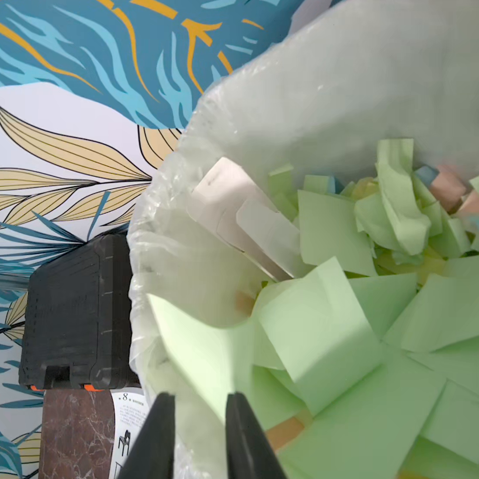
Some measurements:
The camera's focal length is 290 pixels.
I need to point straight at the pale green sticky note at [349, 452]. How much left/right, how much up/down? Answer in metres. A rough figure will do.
right: 0.07 metres; down: 0.05 metres
